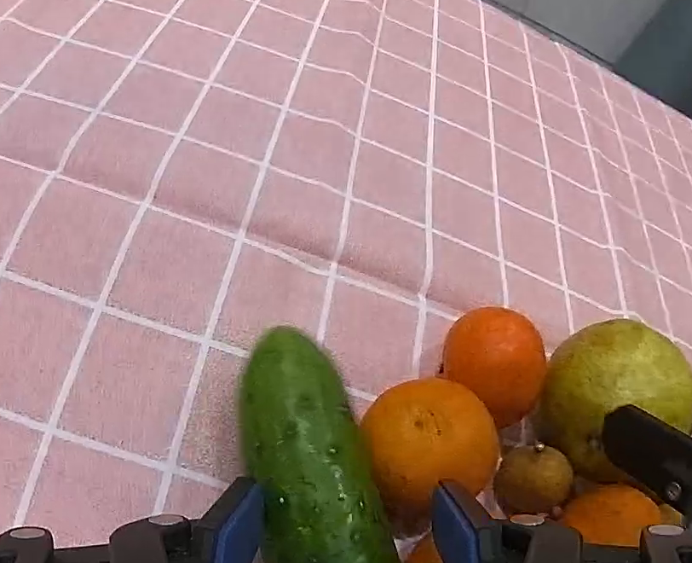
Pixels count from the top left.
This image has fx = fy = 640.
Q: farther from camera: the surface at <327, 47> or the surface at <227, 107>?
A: surface at <327, 47>
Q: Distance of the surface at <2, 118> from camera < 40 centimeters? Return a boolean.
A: true
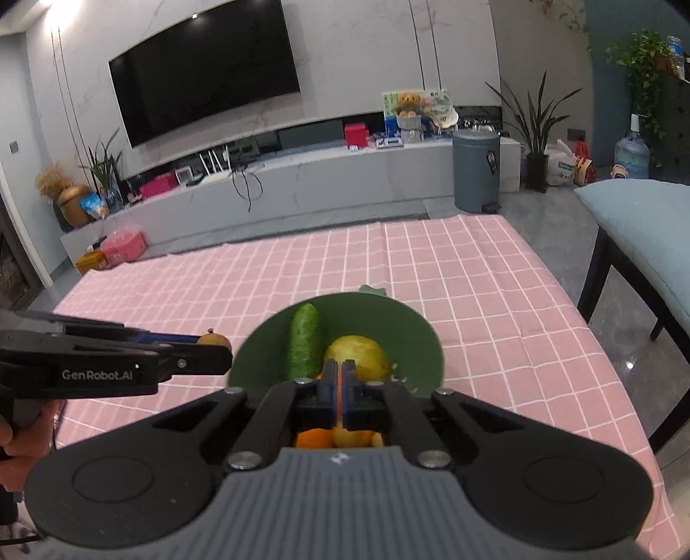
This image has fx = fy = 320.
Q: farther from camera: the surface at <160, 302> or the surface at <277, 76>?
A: surface at <277, 76>
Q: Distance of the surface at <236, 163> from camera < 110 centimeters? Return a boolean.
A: false
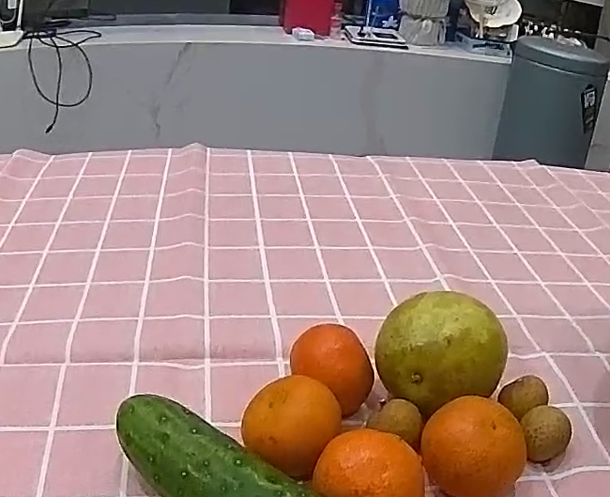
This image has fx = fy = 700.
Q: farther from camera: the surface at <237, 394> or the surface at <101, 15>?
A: surface at <101, 15>
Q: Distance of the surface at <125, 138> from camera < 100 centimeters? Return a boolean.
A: false
